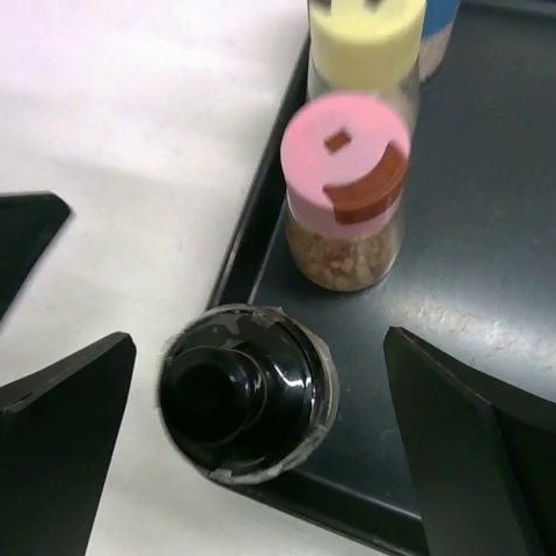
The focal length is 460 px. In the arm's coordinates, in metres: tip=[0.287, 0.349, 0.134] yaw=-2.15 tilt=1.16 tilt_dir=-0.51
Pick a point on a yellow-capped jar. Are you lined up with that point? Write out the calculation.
Yellow-capped jar: pixel (366, 35)
Spot straight below the gripper: (257, 341)
Gap right in the picture ≈ 0.044 m
Gap up in the picture ≈ 0.116 m
Picture right, in the arm's axes = (cos(yaw), sin(yaw)) = (cos(-2.15), sin(-2.15)) = (-0.547, -0.837)
Picture up, in the arm's axes = (-sin(yaw), cos(yaw)) = (0.837, -0.547)
Move = gap right × picture right + gap up × picture up = 0.044 × (-0.547, -0.837) + 0.116 × (0.837, -0.547) = (0.073, -0.100) m
Goal = tip + move = (0.287, 0.349) + (0.073, -0.100) = (0.360, 0.249) m
Distance to move = √(0.073² + (-0.100)²) = 0.124 m
Lined up (within 0.02 m)? 0.124 ≥ 0.02, so no
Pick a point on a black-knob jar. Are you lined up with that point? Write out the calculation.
Black-knob jar: pixel (244, 405)
Spot straight below the gripper: (257, 341)
Gap right in the picture ≈ 0.000 m
Gap up in the picture ≈ -0.020 m
Picture right, in the arm's axes = (cos(yaw), sin(yaw)) = (cos(-2.15), sin(-2.15)) = (-0.547, -0.837)
Picture up, in the arm's axes = (-sin(yaw), cos(yaw)) = (0.837, -0.547)
Move = gap right × picture right + gap up × picture up = 0.000 × (-0.547, -0.837) + (-0.020) × (0.837, -0.547) = (-0.017, 0.011) m
Goal = tip + move = (0.287, 0.349) + (-0.017, 0.011) = (0.270, 0.360) m
Distance to move = √((-0.017)² + 0.011²) = 0.02025 m
Lined up (within 0.02 m)? 0.02025 ≥ 0.02, so no
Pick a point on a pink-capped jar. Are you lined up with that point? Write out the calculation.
Pink-capped jar: pixel (346, 174)
Spot straight below the gripper: (257, 341)
Gap right in the picture ≈ 0.032 m
Gap up in the picture ≈ 0.058 m
Picture right, in the arm's axes = (cos(yaw), sin(yaw)) = (cos(-2.15), sin(-2.15)) = (-0.547, -0.837)
Picture up, in the arm's axes = (-sin(yaw), cos(yaw)) = (0.837, -0.547)
Move = gap right × picture right + gap up × picture up = 0.032 × (-0.547, -0.837) + 0.058 × (0.837, -0.547) = (0.031, -0.059) m
Goal = tip + move = (0.287, 0.349) + (0.031, -0.059) = (0.318, 0.290) m
Distance to move = √(0.031² + (-0.059)²) = 0.067 m
Lined up (within 0.02 m)? 0.067 ≥ 0.02, so no
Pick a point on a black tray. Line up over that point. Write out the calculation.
Black tray: pixel (526, 232)
Spot straight below the gripper: (257, 341)
Gap right in the picture ≈ 0.130 m
Gap up in the picture ≈ 0.071 m
Picture right, in the arm's axes = (cos(yaw), sin(yaw)) = (cos(-2.15), sin(-2.15)) = (-0.547, -0.837)
Picture up, in the arm's axes = (-sin(yaw), cos(yaw)) = (0.837, -0.547)
Move = gap right × picture right + gap up × picture up = 0.130 × (-0.547, -0.837) + 0.071 × (0.837, -0.547) = (-0.012, -0.148) m
Goal = tip + move = (0.287, 0.349) + (-0.012, -0.148) = (0.275, 0.201) m
Distance to move = √((-0.012)² + (-0.148)²) = 0.148 m
Lined up already (within 0.02 m)? 0.148 ≥ 0.02, so no
